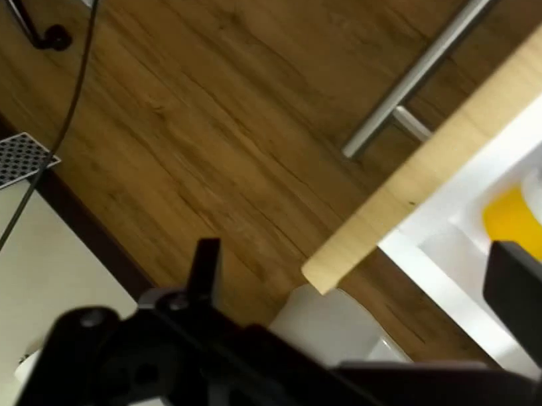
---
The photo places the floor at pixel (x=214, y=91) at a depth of 1.26 m.
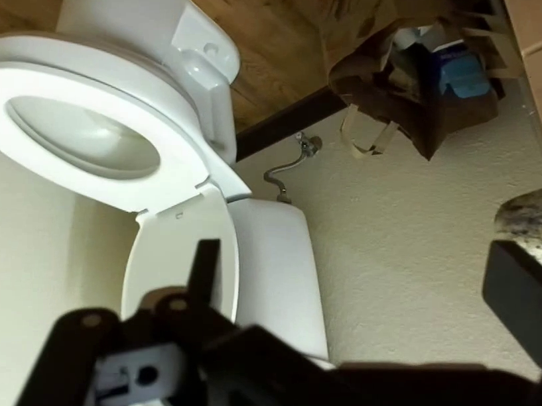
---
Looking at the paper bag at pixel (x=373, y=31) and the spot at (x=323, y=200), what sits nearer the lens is the paper bag at pixel (x=373, y=31).
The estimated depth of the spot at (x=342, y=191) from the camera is 1.27 m.
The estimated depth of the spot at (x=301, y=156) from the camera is 1.38 m.
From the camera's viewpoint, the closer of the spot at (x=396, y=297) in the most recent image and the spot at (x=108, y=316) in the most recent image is the spot at (x=108, y=316) in the most recent image.
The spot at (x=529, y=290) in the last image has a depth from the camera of 0.13 m.
